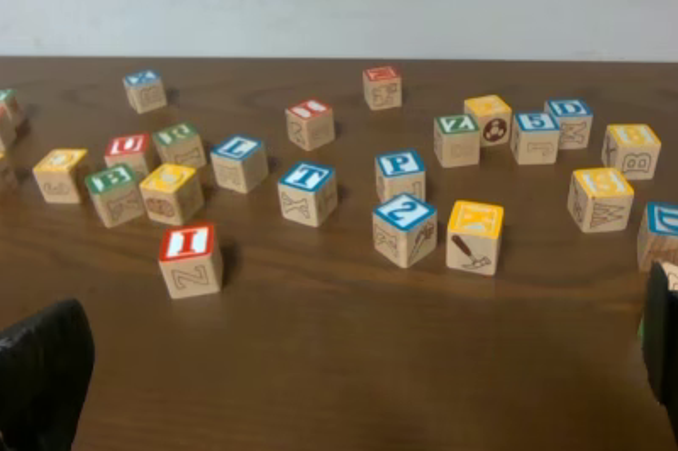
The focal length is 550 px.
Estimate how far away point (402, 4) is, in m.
0.597
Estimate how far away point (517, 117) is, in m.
0.432
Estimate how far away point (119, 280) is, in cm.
34.5
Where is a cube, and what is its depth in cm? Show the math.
Pixel: (405, 217)
Edges: (405, 194), (405, 267)
Size in the image = 267 - 194 = 73 px
True size ≈ 4.5 cm
Depth = focal length * true size / size in the image = 550 * 4.5 / 73 = 33.9 cm
